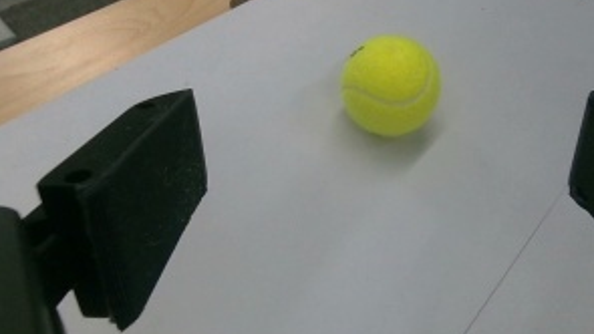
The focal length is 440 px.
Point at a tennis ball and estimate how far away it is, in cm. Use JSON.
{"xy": [391, 75], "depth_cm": 26.1}
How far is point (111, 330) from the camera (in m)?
0.212
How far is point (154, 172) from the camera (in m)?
0.078
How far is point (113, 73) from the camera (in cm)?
31.9
